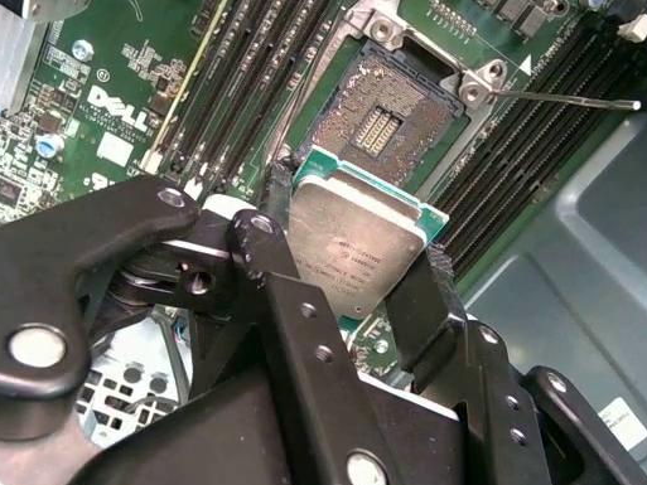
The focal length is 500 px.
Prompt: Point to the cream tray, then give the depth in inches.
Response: cream tray not found

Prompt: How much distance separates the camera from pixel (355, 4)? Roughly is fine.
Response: about 8 inches

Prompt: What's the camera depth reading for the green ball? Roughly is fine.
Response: can't see any green ball

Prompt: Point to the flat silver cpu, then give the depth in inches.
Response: (355, 256), 6 inches

